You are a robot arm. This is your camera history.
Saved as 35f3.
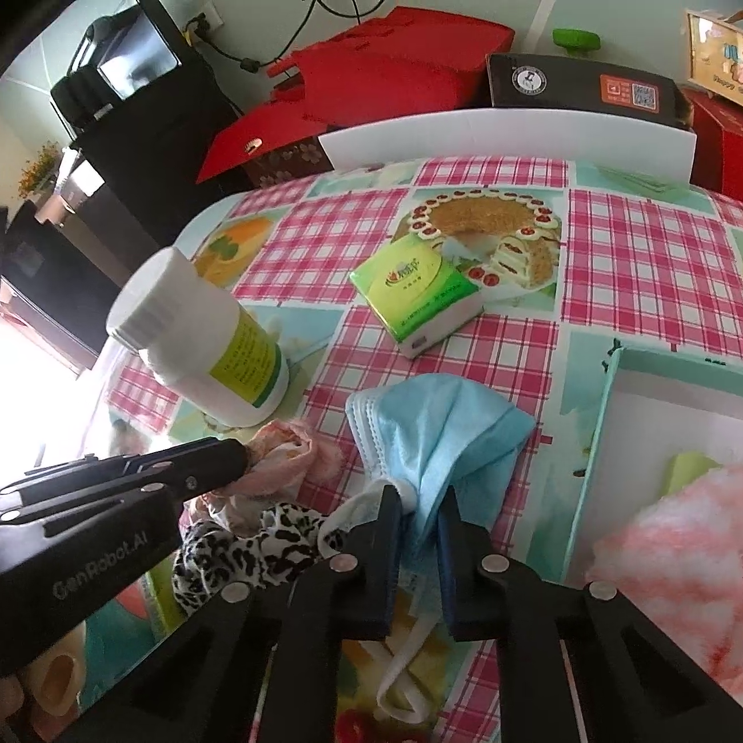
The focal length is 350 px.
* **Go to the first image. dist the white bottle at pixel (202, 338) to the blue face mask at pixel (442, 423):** 4.2 inches
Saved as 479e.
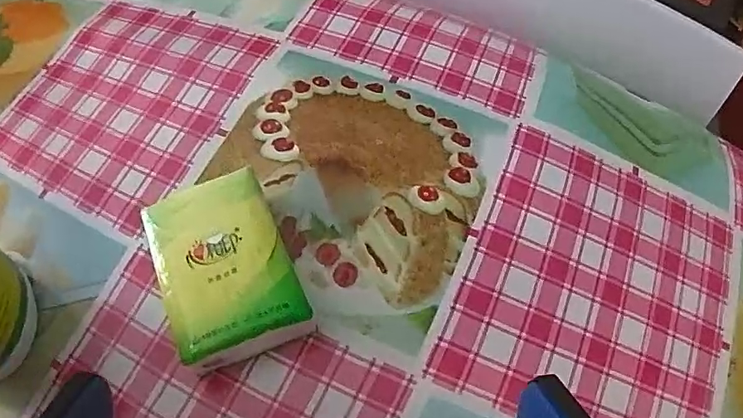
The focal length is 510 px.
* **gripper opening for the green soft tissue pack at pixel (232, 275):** 1.8 inches
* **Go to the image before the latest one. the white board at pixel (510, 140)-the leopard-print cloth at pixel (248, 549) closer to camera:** the leopard-print cloth
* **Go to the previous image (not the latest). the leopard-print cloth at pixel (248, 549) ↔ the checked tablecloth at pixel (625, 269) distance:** 8.8 inches
